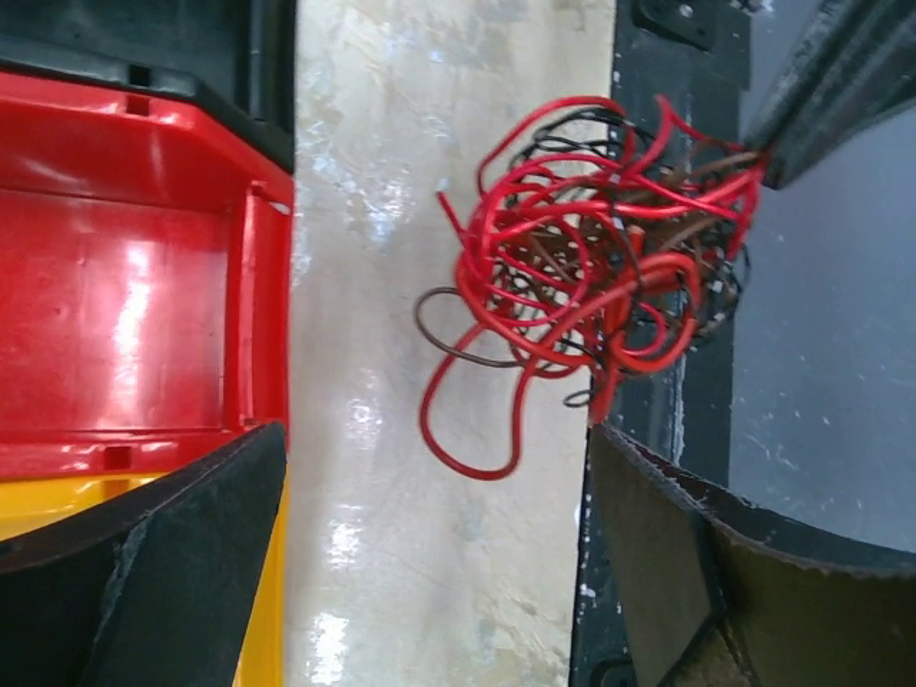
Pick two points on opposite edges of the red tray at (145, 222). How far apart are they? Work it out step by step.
Actual size ≈ 12.0 cm
Edge pixels: (146, 98), (146, 471)
Size in pixels = 471 − 98 = 373 px
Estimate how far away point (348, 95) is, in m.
0.294
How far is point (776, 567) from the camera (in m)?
0.063
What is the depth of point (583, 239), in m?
0.155
